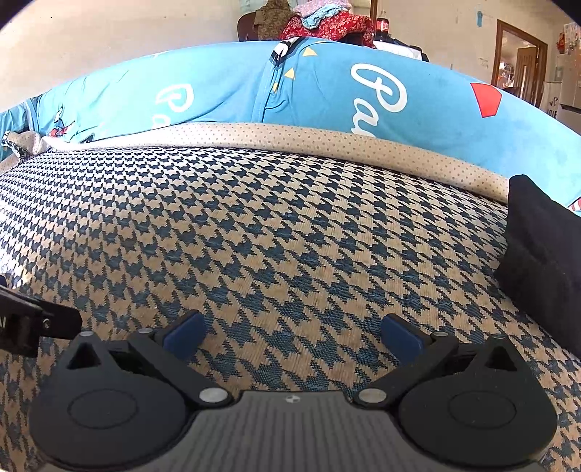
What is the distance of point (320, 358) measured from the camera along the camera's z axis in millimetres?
139

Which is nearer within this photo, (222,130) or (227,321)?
(227,321)

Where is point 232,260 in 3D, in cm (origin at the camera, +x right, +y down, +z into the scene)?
(-4.3, 0.6, 19.4)

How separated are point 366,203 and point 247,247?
12.4cm

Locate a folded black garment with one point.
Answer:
(541, 254)

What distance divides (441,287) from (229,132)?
1.105ft

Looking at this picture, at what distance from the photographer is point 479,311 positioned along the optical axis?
0.520 ft

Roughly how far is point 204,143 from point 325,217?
0.824 ft

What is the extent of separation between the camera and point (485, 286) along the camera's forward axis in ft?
0.574

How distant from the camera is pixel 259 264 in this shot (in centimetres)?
19.2

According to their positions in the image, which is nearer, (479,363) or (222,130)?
(479,363)

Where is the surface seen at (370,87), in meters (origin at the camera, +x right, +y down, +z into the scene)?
(0.111, -0.232, 0.320)

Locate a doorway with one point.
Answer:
(519, 69)

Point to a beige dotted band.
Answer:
(290,139)

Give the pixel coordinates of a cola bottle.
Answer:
(381, 23)

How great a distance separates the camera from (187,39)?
91.3 centimetres

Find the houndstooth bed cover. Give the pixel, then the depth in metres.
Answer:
(290, 232), 0.216 metres

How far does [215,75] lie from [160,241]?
307mm

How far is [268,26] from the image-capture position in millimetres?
977

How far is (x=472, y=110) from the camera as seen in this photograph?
29.3 centimetres

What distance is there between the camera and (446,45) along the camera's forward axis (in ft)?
8.047

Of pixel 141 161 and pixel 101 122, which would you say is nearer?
pixel 141 161

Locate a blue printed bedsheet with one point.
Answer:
[326, 94]
